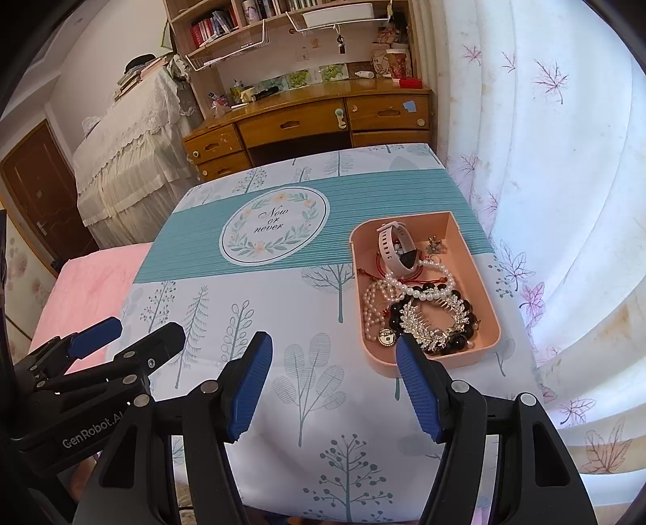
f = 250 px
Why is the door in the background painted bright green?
It isn't green; it's brown.
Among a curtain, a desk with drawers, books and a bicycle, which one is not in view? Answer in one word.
Bicycle
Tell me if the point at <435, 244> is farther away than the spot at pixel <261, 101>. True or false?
false
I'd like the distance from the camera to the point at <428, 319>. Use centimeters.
24.8 cm
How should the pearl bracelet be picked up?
Gently, without snagging other jewelry.
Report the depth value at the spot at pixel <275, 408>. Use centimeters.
22.6 cm
